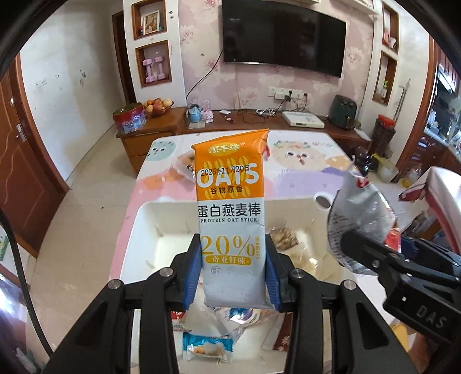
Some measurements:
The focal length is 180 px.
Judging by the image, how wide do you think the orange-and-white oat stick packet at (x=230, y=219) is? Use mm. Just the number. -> 39
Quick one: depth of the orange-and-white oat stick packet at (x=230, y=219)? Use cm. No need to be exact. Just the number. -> 10
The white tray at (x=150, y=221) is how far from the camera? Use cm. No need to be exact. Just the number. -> 28
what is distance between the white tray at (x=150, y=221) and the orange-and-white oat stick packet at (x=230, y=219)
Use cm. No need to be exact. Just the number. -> 23
